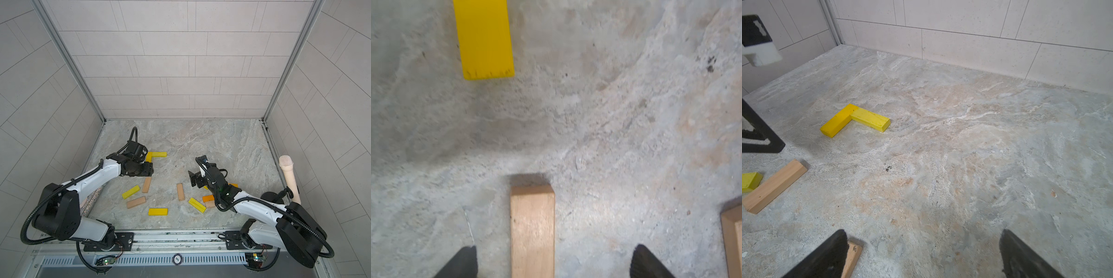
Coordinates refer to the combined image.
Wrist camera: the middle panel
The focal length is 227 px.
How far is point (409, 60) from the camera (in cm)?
13.2
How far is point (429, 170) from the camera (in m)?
0.142
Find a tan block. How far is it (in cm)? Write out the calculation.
Pixel: (532, 248)
Edges: (510, 250), (554, 250)
Size in pixels = 554 - 510 = 44 px
Physical size: about 2.8 cm
Distance from the camera = focal length * physical size / size in pixels = 227 * 2.8 / 44 = 14.4 cm
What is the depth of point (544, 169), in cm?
15.4
